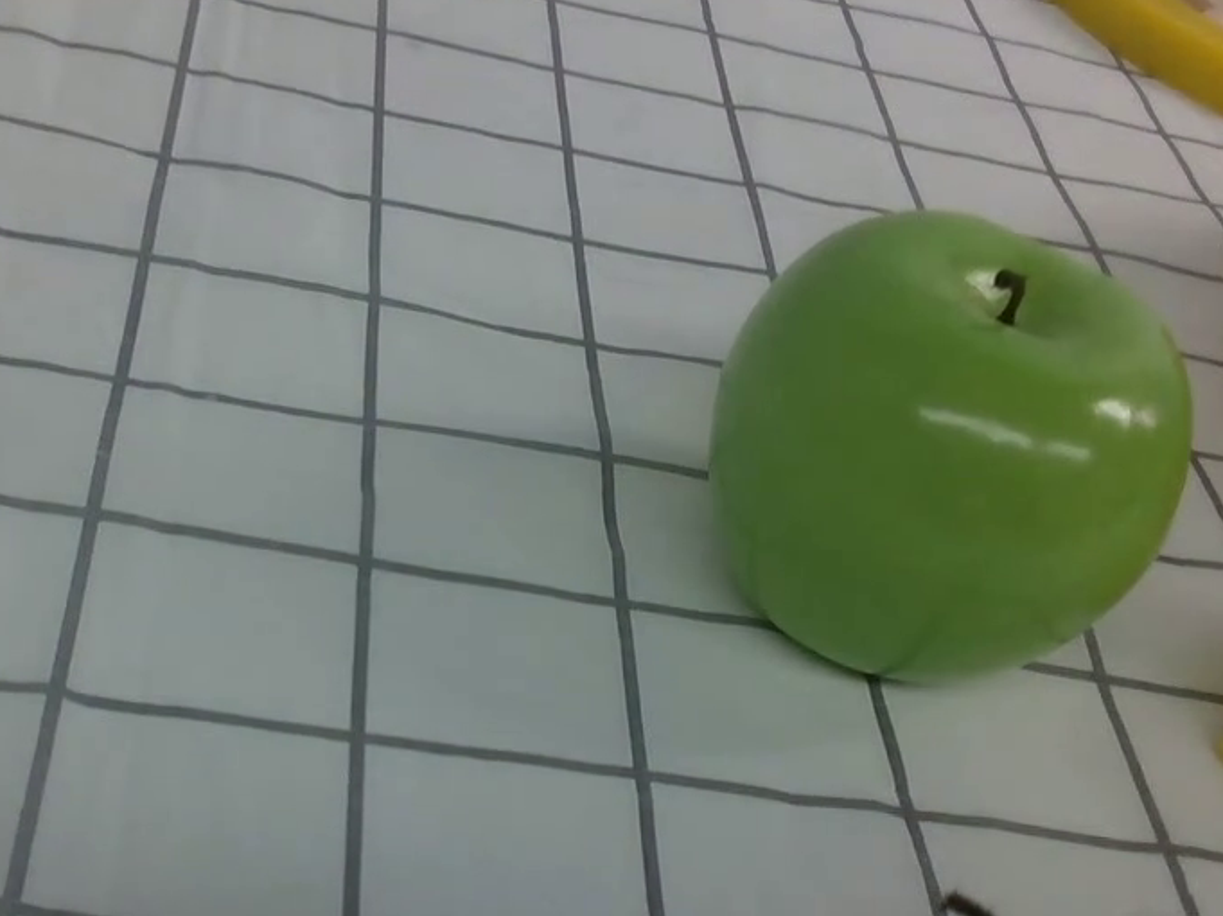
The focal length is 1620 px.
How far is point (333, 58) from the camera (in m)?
0.408
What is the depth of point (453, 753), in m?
0.263
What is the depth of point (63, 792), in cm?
24.1
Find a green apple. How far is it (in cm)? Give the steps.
Location: (950, 399)
Opposite edges: (724, 368), (1161, 540)
Span in the image = √((1161 − 724)² + (540 − 368)²) = 470 px
Real span ≈ 7.7 cm
Depth = focal length × real span ÷ span in the image = 1620 × 7.7 ÷ 470 = 26.5 cm
